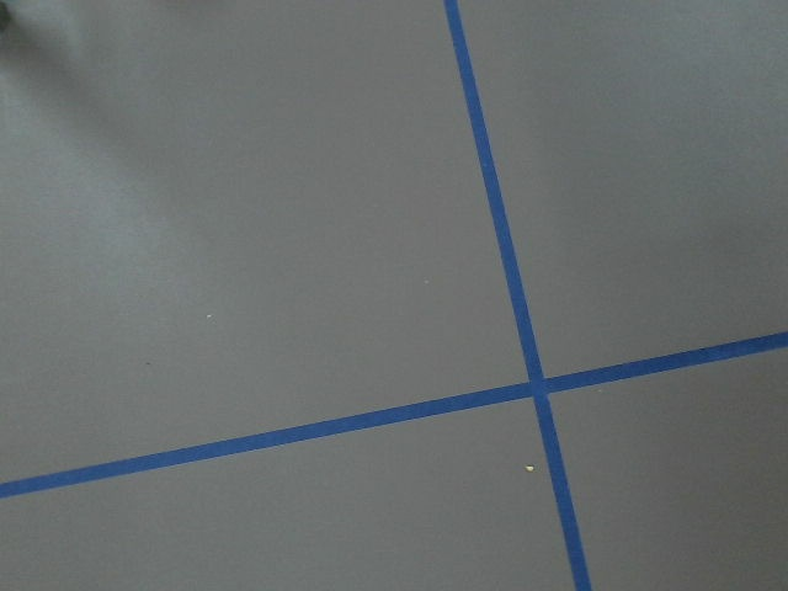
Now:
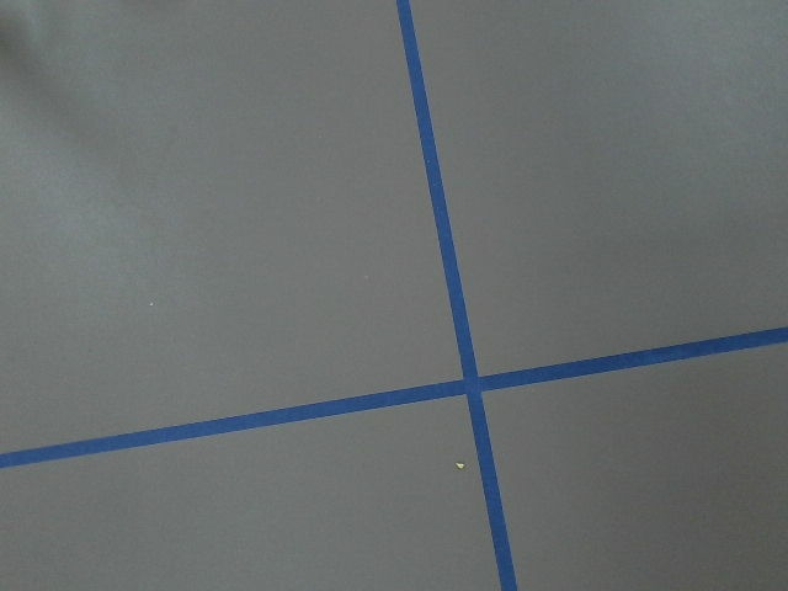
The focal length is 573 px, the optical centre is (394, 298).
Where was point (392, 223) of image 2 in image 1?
[449, 227]
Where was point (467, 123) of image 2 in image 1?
[520, 126]
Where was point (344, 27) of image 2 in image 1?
[391, 33]
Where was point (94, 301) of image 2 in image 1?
[150, 313]
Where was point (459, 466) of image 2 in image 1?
[529, 468]
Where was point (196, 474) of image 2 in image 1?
[263, 485]
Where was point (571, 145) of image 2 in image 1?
[626, 146]
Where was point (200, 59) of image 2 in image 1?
[247, 68]
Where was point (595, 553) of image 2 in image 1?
[669, 551]
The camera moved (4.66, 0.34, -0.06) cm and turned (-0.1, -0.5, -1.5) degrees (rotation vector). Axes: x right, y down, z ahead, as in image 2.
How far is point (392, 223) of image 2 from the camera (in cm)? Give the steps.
In image 1: (449, 227)
Lens distortion: small
Without the rotation = (449, 227) rotated by (0.1, 0.5, 1.5) degrees = (456, 227)
Disparity in x = 456 - 392 = 64 px
Pixels from centre = 456 - 394 = 62 px
Depth = (focal length * move right - pixels from centre * move ahead) / disparity = (573 * 4.66 - 62 * (-0.06)) / 64 = (2670.18 - (-3.72)) / 64 = 2673.9 / 64 = 41.8 cm
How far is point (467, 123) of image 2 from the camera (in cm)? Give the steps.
In image 1: (520, 126)
Lens distortion: small
Without the rotation = (520, 126) rotated by (0.1, 0.5, 1.5) degrees = (530, 128)
Disparity in x = 530 - 467 = 63 px
Pixels from centre = 530 - 394 = 136 px
Depth = (focal length * move right - pixels from centre * move ahead) / disparity = (573 * 4.66 - 136 * (-0.06)) / 63 = (2670.18 - (-8.16)) / 63 = 2678.34 / 63 = 42.5 cm
